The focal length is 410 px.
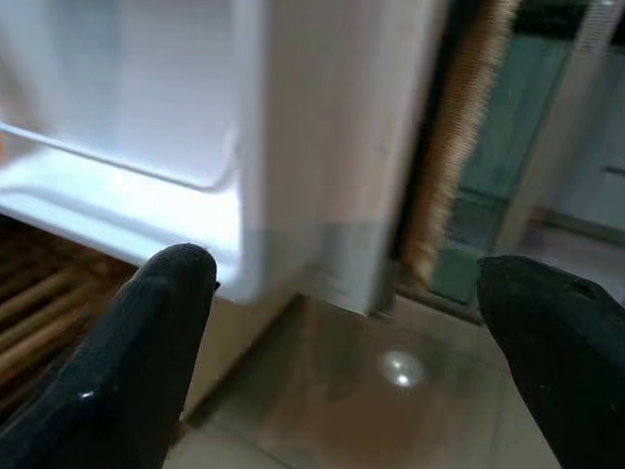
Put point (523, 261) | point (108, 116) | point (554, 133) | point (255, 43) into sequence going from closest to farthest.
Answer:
point (523, 261) → point (255, 43) → point (108, 116) → point (554, 133)

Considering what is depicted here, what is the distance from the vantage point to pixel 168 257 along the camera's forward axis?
8.8 centimetres

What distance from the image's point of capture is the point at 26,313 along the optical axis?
51.6cm

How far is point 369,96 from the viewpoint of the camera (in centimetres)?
20.0

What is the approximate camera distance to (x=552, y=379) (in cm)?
7.5

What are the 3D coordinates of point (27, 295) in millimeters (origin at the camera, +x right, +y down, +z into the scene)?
(-360, 76, 519)

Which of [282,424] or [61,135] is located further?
[282,424]

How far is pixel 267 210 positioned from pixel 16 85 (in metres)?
0.23

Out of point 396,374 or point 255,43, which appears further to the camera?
point 396,374

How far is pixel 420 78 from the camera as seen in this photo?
0.20 meters

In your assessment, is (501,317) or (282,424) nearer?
(501,317)

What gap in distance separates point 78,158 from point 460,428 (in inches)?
34.49

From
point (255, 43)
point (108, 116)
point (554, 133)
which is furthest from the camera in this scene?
point (554, 133)

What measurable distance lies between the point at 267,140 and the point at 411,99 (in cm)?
7.7

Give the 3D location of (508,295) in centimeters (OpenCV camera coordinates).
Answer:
(4.2, 1.3, 8.7)

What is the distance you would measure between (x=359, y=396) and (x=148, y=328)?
0.92 m

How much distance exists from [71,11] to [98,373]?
26.8cm

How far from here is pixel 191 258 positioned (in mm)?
92

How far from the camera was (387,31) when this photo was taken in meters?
0.18

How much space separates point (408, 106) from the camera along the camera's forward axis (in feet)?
0.66

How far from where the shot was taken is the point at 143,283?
7.5 centimetres

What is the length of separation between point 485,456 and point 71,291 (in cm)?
81.8

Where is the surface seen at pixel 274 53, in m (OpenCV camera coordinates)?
(-0.015, -0.070, 0.158)
